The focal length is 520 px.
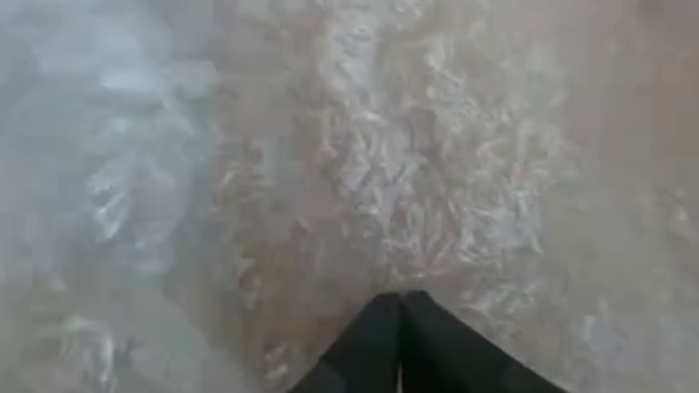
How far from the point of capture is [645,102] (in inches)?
4.86

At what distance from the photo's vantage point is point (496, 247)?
0.108m

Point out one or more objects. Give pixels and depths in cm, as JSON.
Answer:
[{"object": "wrinkled wrap", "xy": [374, 171], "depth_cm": 11.0}]

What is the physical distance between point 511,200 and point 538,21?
0.045 meters

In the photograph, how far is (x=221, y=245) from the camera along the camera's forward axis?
0.104 metres

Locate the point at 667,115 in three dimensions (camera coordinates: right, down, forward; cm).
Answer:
(7.5, -1.9, 12.3)

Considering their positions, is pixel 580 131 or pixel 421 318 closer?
pixel 421 318

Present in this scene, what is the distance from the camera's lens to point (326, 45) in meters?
0.114

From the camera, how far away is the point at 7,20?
0.106 m

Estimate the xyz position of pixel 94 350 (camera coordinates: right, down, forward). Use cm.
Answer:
(-4.8, 2.9, 9.6)

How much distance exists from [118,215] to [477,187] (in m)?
0.073

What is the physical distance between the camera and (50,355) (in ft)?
0.311

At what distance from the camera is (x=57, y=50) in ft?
0.347

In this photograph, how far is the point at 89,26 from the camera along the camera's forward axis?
0.353ft

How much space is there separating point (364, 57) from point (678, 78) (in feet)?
0.250

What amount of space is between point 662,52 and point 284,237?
10.1cm
